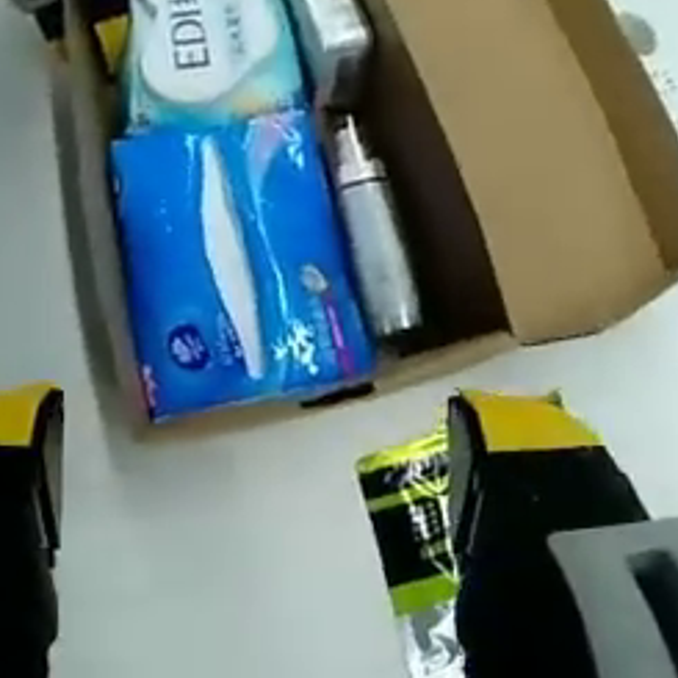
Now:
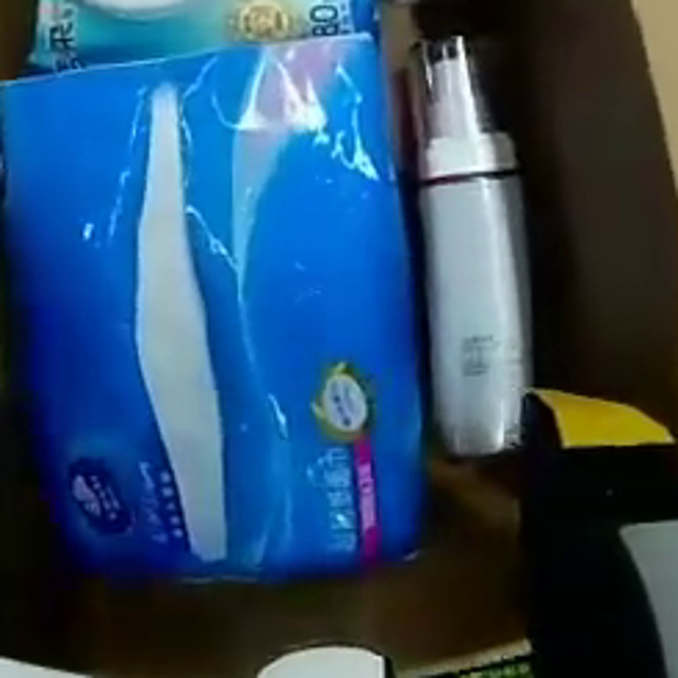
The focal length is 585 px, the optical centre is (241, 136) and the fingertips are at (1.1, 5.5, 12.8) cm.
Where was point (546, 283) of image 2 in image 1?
[412, 232]
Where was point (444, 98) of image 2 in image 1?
[343, 146]
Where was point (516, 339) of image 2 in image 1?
[400, 262]
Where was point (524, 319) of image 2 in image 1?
[403, 252]
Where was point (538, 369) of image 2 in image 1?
[418, 278]
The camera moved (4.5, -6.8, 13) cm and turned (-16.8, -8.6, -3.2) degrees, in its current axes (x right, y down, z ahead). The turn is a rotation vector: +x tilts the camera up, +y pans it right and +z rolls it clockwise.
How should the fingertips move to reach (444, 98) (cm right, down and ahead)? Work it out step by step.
Match in image 1: (343, 146)
Lens distortion: small
With the camera's turn undone = (343, 146) rotated by (16.8, 8.6, 3.2) degrees = (447, -24)
Disparity in y = -24 - 98 = -122 px
Pixels from centre = -24 - 136 = -160 px
Depth = (focal length * move down - pixels from centre * move ahead) / disparity = (585 * (-6.8) - (-160) * 13) / (-122) = (-3978 - (-2080)) / (-122) = -1898 / (-122) = 15.6 cm
Right of the camera: about 5.6 cm
Down from the camera: about -1.1 cm
From the fingertips = (right, down, depth) - fingertips = (5.6, -1.1, 15.6) - (1.1, 5.5, 12.8) = (4.5, -6.6, 2.8) cm
Would closing now pinch that exact spot? no
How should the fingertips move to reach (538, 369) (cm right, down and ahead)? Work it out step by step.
Match in image 1: (418, 278)
Lens distortion: too large to triangulate
Depth by eye: about 13.6 cm
Right of the camera: about 8.1 cm
Down from the camera: about 6.4 cm
From the fingertips = (right, down, depth) - fingertips = (8.1, 6.4, 13.6) - (1.1, 5.5, 12.8) = (7.0, 0.9, 0.8) cm
Would closing now pinch that exact spot? no
